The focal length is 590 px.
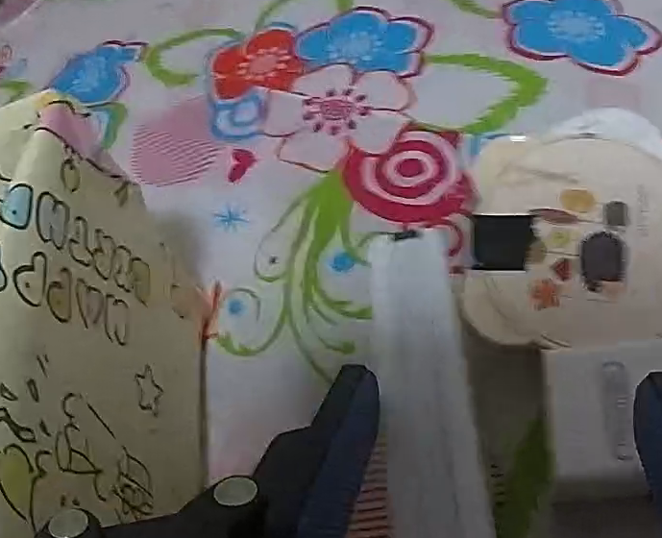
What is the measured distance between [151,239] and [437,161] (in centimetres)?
11.4

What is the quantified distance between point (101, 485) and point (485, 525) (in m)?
0.083

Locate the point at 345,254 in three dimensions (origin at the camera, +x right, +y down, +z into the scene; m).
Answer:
(0.005, -0.005, 0.208)

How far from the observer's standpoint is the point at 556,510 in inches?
5.57

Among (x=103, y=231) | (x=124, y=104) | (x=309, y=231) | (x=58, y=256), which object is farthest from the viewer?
(x=124, y=104)

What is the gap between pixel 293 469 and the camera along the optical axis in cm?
9.1

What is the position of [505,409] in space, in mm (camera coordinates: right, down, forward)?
(49, 41, 161)

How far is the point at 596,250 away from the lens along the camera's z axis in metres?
0.160

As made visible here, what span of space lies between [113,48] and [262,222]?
21.3cm

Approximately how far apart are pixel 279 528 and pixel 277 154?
189mm

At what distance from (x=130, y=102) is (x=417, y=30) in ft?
0.523

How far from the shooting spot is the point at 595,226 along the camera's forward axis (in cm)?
16.2

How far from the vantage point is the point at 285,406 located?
0.589 feet

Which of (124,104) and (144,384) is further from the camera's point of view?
(124,104)

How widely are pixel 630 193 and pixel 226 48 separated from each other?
0.777 ft

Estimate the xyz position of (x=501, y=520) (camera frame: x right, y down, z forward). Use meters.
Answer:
(0.042, 0.068, 0.144)

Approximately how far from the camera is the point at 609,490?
5.02 inches

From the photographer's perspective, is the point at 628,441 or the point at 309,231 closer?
the point at 628,441

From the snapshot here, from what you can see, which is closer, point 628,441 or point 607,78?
point 628,441

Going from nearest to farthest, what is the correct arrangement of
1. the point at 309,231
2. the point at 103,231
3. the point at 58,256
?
the point at 58,256
the point at 103,231
the point at 309,231

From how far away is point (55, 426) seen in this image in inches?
4.32

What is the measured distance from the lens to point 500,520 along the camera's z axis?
0.144 meters

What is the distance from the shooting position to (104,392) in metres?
0.132
